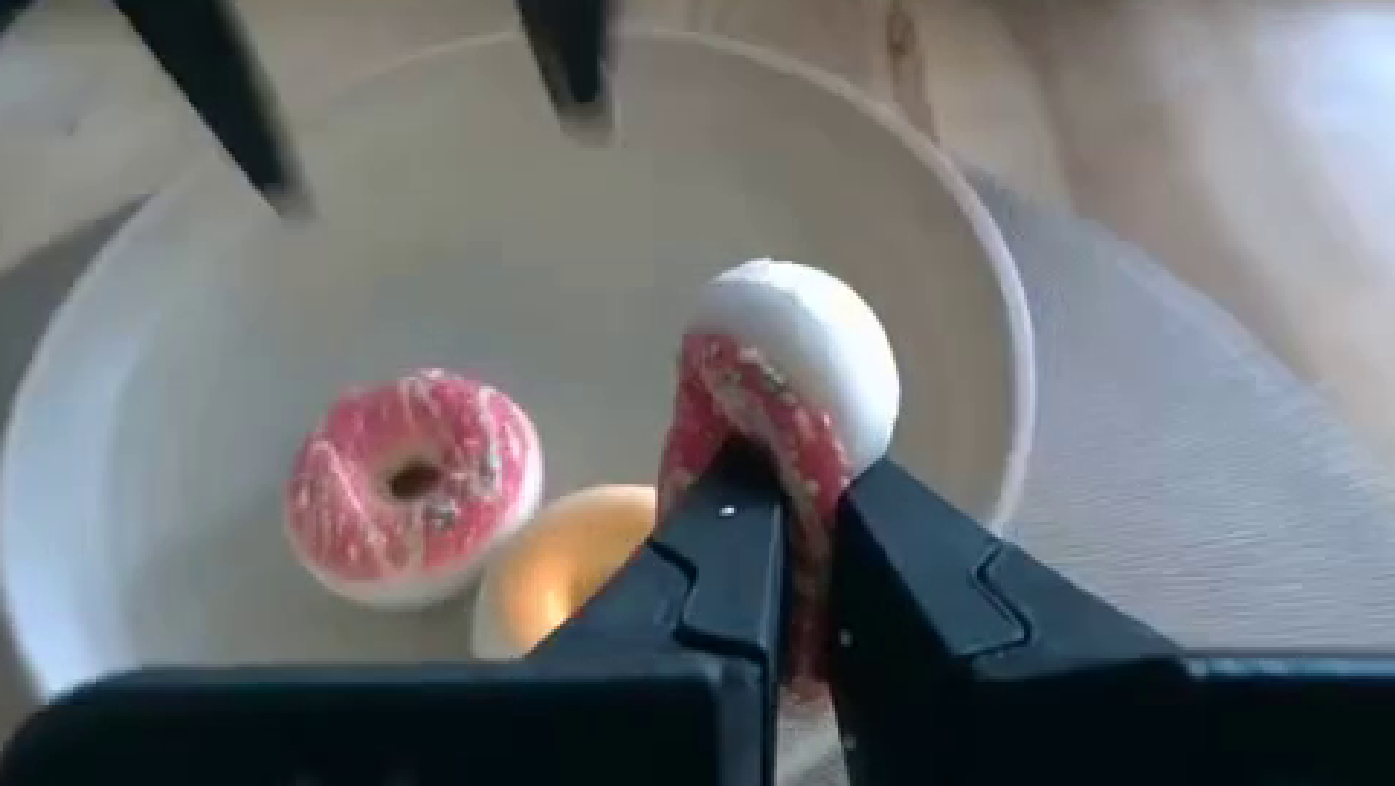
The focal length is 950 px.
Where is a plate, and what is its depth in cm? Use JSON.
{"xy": [508, 250], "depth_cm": 24.6}
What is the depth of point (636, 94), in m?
0.262
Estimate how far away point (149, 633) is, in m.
0.180
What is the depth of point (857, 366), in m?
0.093
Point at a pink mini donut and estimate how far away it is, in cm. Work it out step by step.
Location: (419, 471)
Edge pixels: (320, 577), (498, 391)
Size in pixels = sqrt((498 - 320)^2 + (577 - 391)^2) = 257 px
Actual size: about 4.9 cm
Distance = focal length * actual size / size in pixels = 950 * 4.9 / 257 = 18.1 cm
